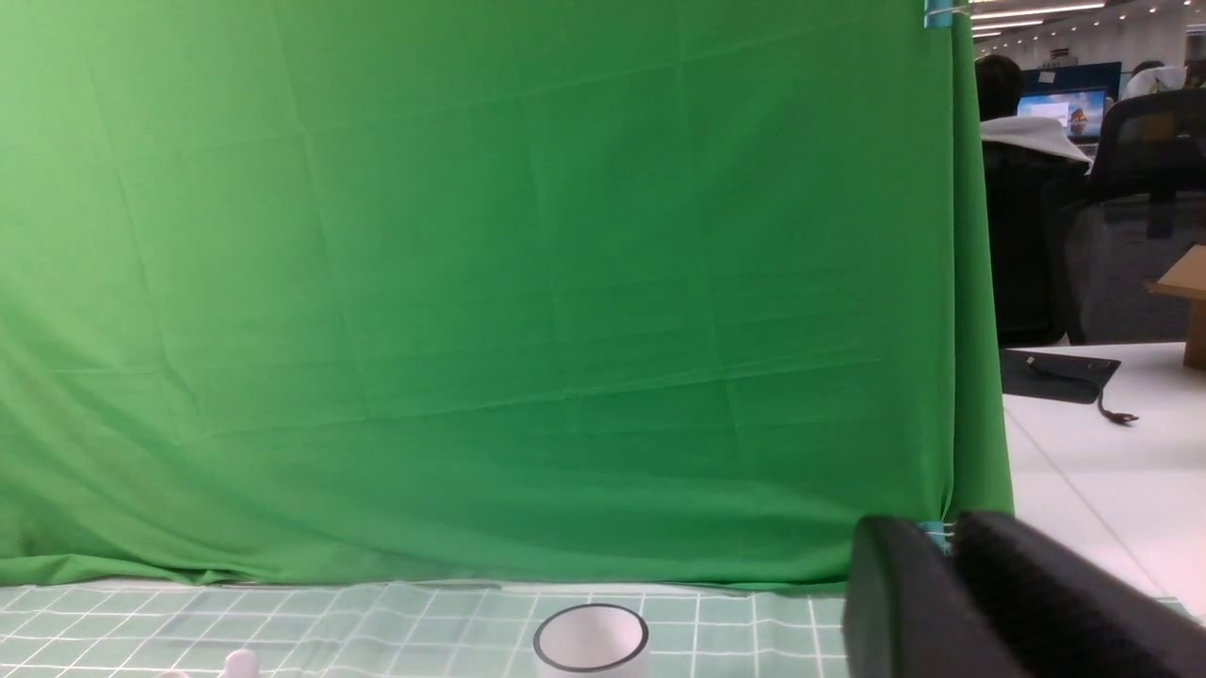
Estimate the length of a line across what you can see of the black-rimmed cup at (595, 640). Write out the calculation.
Physical span ≈ 7.7 cm
Endpoints: (532, 640), (648, 640)
Span in the image = 648 − 532 = 116 px
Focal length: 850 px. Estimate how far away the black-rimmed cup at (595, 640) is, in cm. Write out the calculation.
Depth = focal length × physical span / span in the image = 850 × 7.7 / 116 = 56.4 cm
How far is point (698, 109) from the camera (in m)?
0.656
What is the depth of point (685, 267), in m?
0.695
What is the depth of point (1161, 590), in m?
0.697
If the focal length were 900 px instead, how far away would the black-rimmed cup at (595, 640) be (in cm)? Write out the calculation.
Depth = focal length × physical span / span in the image = 900 × 7.7 / 116 = 59.7 cm
